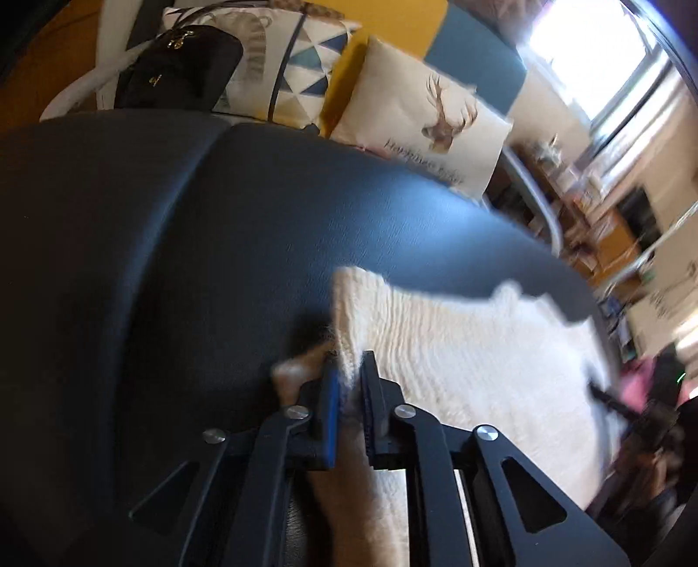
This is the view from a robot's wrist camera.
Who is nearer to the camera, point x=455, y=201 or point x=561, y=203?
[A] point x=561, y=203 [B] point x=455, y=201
[B]
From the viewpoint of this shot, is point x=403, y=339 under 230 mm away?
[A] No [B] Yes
[B]
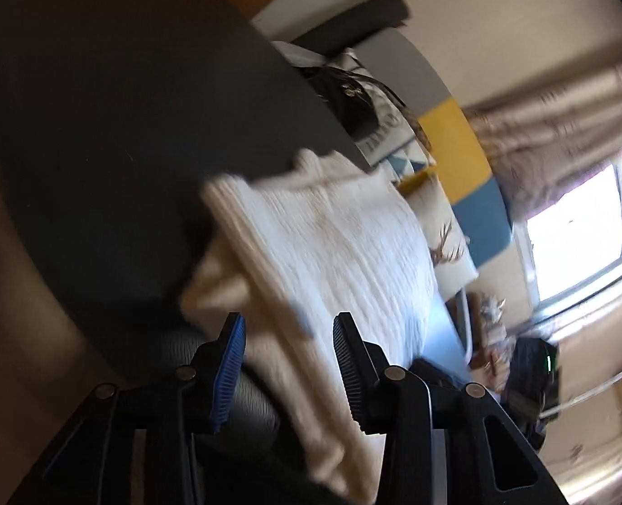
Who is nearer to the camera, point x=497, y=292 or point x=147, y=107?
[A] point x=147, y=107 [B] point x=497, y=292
[A]
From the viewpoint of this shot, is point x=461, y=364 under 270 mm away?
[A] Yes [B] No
[B]
